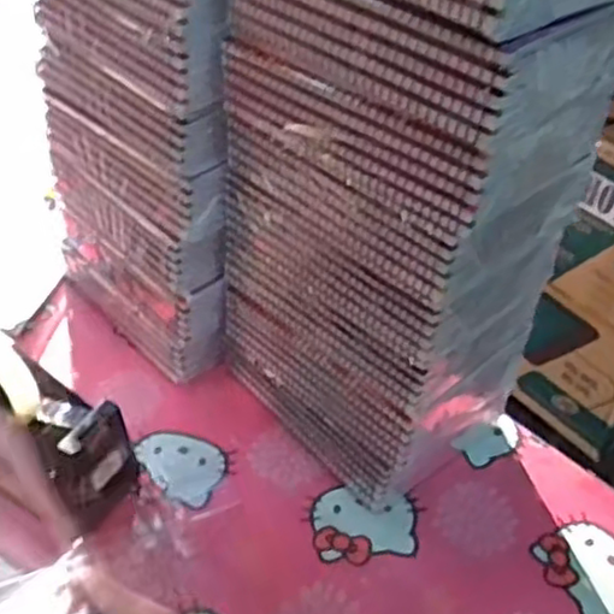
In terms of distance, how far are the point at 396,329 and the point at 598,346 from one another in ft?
3.460

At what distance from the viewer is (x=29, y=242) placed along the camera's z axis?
849 millimetres

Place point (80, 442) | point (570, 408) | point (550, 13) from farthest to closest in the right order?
point (570, 408) → point (80, 442) → point (550, 13)

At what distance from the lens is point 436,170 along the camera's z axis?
450mm

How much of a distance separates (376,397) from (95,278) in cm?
30.9

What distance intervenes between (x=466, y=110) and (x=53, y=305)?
0.519 metres

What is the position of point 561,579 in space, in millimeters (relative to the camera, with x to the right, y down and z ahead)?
(189, 203, 630)

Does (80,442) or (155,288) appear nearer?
(80,442)

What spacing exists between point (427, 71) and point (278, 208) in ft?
0.605

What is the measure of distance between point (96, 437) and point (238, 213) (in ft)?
0.639

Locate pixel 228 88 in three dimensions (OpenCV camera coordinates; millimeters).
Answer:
(-53, -146, 538)

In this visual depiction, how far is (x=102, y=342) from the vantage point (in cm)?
76.1

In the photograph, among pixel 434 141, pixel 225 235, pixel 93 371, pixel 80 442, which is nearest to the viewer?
pixel 434 141

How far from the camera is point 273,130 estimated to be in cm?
53.5

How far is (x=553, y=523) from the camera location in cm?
66.9

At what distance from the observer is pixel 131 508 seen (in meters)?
0.645

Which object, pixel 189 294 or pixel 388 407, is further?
pixel 189 294

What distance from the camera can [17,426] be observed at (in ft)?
1.972

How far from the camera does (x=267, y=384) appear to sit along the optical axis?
0.699m

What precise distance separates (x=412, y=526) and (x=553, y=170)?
29.9 cm

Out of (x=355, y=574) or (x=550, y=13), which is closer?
(x=550, y=13)

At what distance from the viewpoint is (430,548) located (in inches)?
25.26

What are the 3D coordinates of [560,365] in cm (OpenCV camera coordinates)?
(47.3, 10.8, 156.8)
